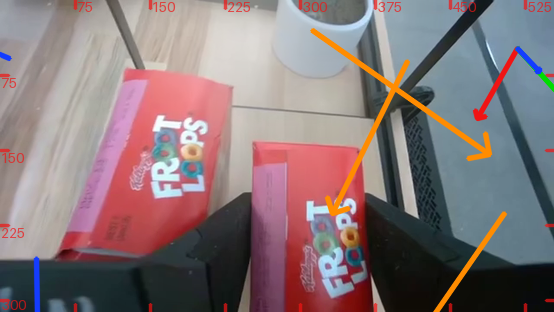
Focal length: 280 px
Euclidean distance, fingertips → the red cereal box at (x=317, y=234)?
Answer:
Right now, the red cereal box at (x=317, y=234) is 22 millimeters from the gripper tips.
